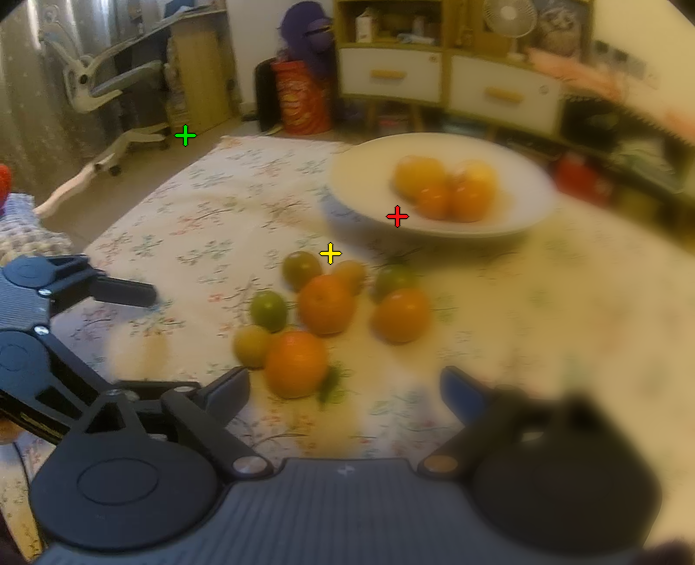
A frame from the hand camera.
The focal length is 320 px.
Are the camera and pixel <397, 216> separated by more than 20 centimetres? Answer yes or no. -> yes
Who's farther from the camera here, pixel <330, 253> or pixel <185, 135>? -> pixel <185, 135>
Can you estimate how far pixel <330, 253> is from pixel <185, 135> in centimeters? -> approx. 178.1 centimetres
